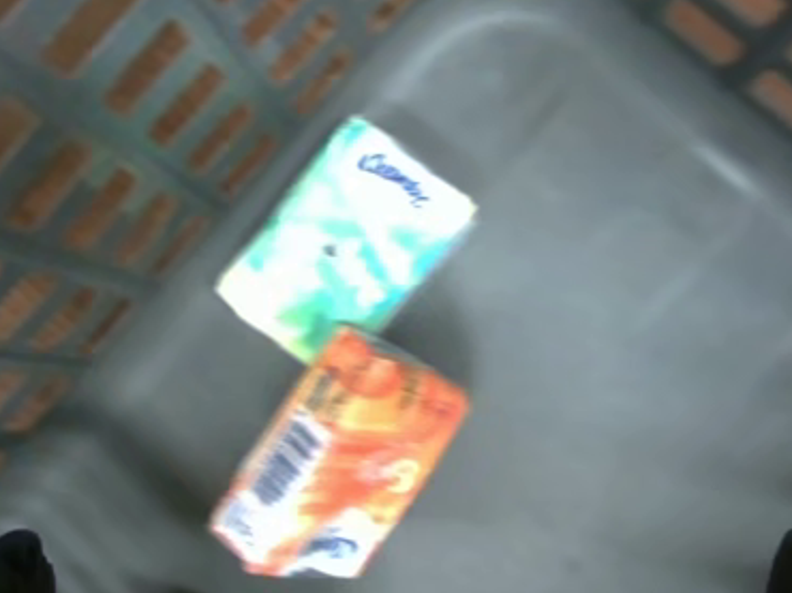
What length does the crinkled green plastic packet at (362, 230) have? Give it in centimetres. 7.2
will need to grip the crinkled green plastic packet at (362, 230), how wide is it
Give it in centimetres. 5.1
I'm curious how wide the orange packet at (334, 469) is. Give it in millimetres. 77
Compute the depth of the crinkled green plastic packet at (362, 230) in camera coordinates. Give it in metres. 0.221
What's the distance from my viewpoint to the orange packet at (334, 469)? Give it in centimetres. 20.0
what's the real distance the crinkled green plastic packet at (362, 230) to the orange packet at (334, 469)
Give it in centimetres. 7.5
